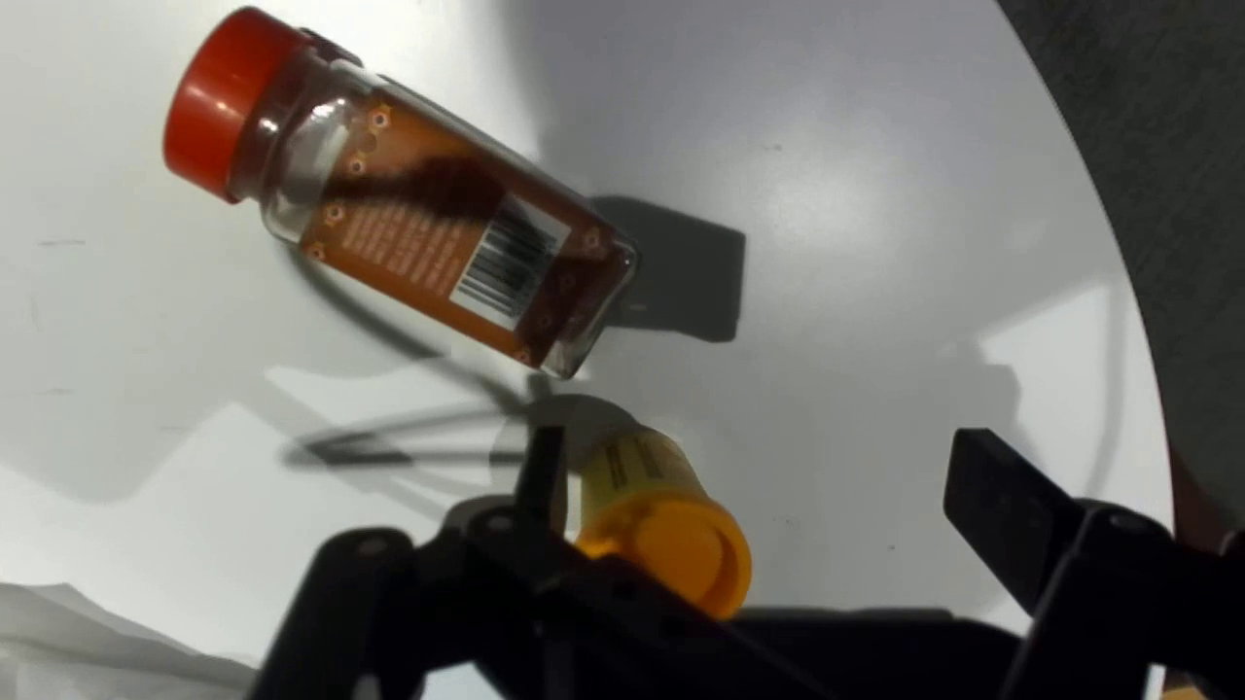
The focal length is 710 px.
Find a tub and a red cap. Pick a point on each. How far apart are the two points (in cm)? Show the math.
Tub: pixel (682, 550), depth ~ 19.7 cm
Red cap: pixel (233, 104), depth ~ 15.5 cm
Difference in the image plane ~ 14.8 cm
Depth difference = 19.7 - 15.5 = 4.2 cm
Total distance = sqrt(difference in the image plane**2 + depth difference**2) = sqrt(14.8**2 + 4.2**2) = 15.4 cm
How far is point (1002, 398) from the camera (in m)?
0.254
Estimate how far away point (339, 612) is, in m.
0.093
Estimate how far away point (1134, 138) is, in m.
0.833
